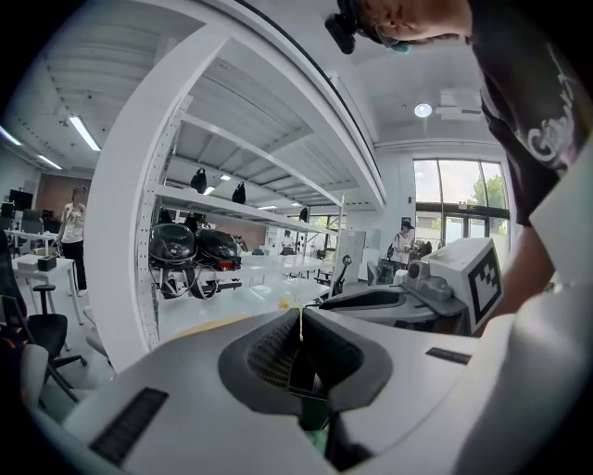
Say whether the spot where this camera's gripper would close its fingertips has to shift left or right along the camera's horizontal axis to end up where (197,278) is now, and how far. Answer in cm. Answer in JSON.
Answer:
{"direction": "left", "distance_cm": 53.0}

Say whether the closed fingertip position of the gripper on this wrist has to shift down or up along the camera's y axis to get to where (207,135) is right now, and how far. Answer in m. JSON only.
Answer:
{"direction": "up", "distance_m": 0.693}

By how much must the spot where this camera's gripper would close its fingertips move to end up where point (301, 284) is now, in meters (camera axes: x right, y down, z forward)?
(0.054, 0.654, 1.988)

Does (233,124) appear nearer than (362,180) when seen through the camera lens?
Yes

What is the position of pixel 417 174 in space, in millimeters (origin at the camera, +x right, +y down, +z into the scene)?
(3824, -2037, 3430)

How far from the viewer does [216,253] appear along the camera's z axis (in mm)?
792

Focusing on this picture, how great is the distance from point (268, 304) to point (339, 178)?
300.9cm

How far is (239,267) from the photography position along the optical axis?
87.7 centimetres

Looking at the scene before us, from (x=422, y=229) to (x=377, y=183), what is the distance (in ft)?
7.109

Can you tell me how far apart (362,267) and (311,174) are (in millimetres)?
3043

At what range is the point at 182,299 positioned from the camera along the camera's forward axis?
996mm

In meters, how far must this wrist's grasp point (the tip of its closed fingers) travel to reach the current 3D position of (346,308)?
0.057

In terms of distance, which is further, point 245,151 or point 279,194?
point 279,194

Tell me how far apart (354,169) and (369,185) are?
2.186 ft

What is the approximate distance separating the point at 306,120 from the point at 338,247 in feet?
5.322

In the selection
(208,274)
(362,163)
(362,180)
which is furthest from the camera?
(362,180)

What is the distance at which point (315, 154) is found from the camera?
90.49 inches

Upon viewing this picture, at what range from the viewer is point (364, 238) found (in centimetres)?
404.9

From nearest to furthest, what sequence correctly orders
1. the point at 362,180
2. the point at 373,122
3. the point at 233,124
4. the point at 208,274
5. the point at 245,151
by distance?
the point at 208,274 → the point at 245,151 → the point at 233,124 → the point at 362,180 → the point at 373,122

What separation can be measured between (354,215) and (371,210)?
573 mm

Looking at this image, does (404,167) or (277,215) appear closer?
(277,215)

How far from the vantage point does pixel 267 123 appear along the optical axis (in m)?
1.649

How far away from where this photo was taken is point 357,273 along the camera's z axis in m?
4.026

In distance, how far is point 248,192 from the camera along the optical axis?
4396 millimetres

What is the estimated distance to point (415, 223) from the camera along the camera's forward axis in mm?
3375

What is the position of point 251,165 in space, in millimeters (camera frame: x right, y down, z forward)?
(-392, -623, 1082)

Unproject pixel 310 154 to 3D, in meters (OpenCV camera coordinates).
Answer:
(0.243, -1.540, 2.328)
